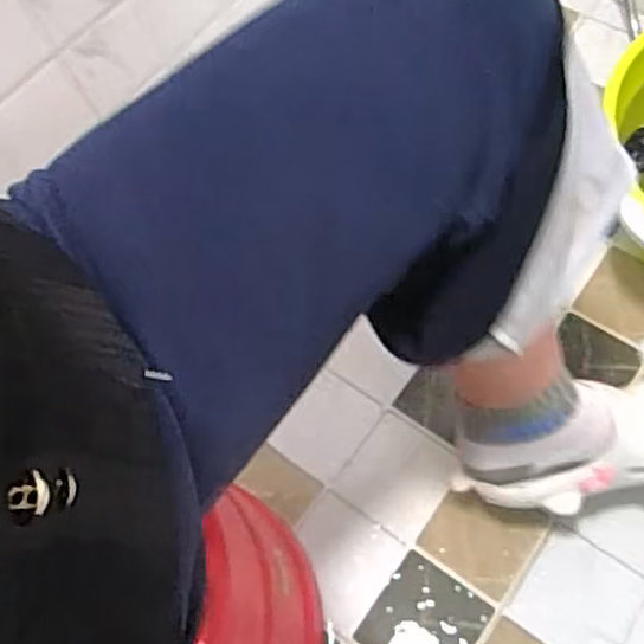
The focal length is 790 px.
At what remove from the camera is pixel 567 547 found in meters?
0.742

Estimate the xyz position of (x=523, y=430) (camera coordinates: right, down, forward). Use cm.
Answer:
(16.6, 8.8, 63.8)

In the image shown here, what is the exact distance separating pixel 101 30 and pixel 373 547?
1.906 feet

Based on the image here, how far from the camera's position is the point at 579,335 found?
810 mm

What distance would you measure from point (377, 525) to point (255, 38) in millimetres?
501

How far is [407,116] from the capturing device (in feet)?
1.312

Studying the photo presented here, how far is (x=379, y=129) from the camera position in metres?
0.404

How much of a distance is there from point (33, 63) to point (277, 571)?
0.517 metres

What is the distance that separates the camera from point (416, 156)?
400mm

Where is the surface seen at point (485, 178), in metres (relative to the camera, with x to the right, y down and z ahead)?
(0.085, -0.074, 0.396)

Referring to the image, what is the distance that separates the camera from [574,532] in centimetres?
74.7

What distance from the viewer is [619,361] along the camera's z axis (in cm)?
79.4

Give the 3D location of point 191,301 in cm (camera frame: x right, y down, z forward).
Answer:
(-6.6, -1.2, 41.9)

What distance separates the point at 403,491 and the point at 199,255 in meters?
0.437

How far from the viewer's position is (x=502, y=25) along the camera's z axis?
0.392 meters

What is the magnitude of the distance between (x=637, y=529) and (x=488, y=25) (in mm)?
539

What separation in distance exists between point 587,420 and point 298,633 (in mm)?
301

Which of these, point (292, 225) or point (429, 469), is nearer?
point (292, 225)

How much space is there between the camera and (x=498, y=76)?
393 millimetres
